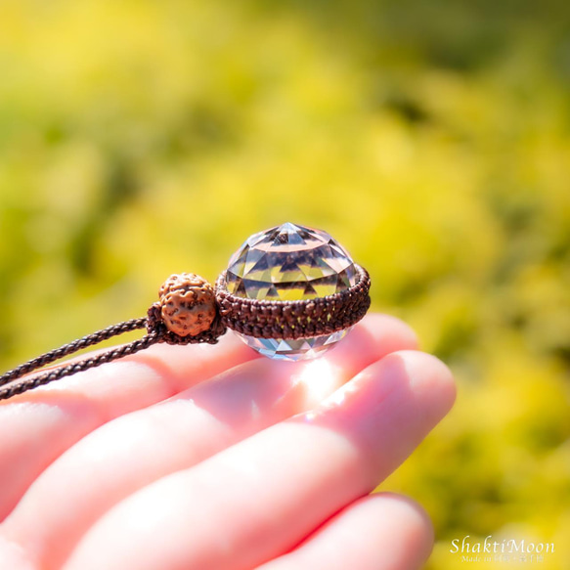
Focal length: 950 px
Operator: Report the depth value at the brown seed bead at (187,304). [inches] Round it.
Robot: 6
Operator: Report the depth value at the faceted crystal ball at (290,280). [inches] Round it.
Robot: 5
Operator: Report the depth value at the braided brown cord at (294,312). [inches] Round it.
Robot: 5
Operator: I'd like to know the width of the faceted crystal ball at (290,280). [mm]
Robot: 20
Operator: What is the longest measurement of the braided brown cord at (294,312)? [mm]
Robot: 21
